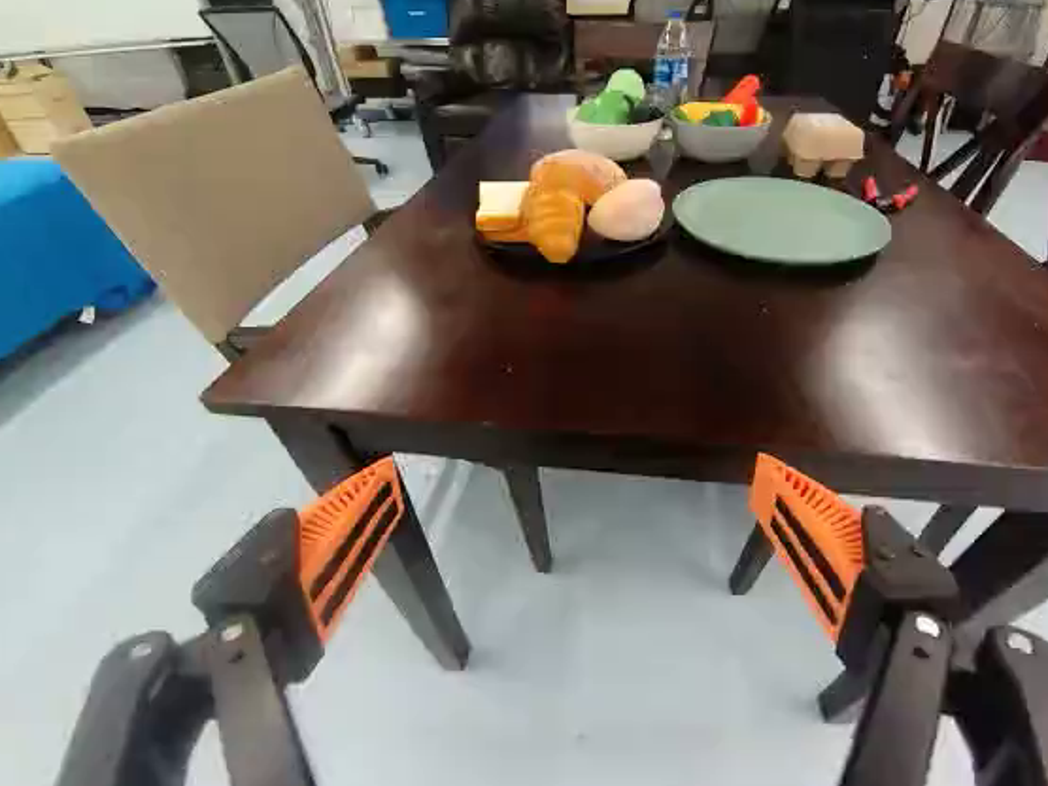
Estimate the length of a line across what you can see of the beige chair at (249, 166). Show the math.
Physical span ≈ 39.4 cm
Edge pixels: (136, 260), (324, 105)
Span in pixels = √((324 − 136)² + (260 − 105)²) = 244 px
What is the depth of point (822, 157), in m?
0.686
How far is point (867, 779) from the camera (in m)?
0.077
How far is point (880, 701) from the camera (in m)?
0.090
